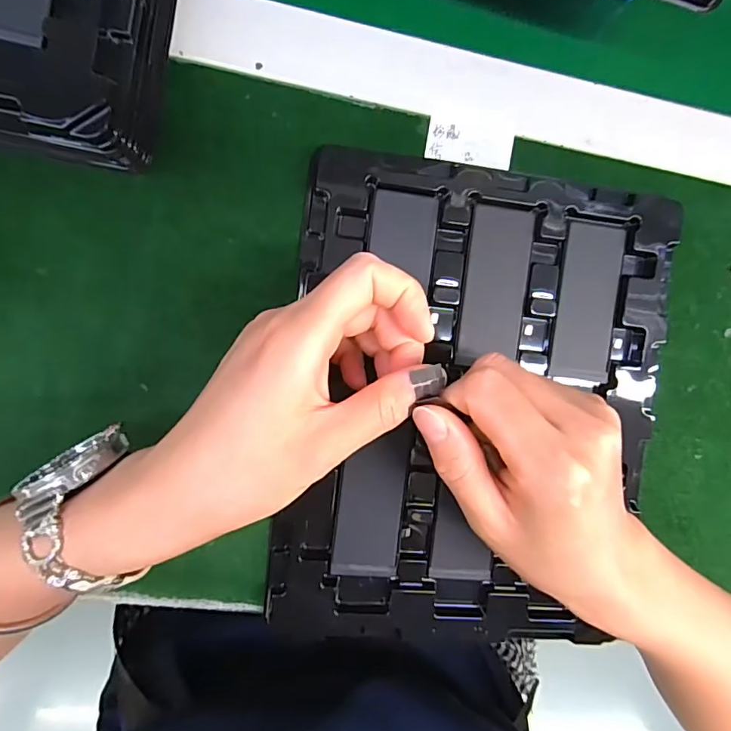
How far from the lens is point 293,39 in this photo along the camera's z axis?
0.255 metres

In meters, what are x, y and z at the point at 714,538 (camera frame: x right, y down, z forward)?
(0.229, 0.113, 0.309)

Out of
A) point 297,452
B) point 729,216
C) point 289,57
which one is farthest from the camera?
point 729,216

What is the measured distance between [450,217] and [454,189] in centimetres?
1.6

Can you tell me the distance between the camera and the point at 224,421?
178 mm

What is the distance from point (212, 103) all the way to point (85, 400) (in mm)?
174

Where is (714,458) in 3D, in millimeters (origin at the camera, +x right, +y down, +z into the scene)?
(227, 60, 304)

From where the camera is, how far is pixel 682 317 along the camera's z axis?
0.948ft

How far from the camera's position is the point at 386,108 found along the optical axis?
26.3 centimetres

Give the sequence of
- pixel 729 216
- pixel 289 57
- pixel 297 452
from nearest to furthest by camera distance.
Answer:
pixel 297 452 < pixel 289 57 < pixel 729 216

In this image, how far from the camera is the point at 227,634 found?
319 mm

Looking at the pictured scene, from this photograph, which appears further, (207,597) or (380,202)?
(207,597)

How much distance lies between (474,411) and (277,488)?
80mm

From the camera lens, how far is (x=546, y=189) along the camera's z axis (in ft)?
0.867

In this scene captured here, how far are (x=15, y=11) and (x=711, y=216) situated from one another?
1.227ft

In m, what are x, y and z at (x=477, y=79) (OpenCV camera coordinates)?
(0.065, -0.166, 0.266)

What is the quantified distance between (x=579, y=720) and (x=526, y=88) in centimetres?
54.5

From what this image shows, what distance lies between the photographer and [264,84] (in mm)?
256

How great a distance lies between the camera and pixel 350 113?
0.858 feet

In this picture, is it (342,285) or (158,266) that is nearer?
(342,285)

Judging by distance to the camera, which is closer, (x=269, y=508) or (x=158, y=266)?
(x=269, y=508)

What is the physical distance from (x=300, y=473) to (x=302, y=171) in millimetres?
168

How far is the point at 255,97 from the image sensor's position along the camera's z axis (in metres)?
0.257
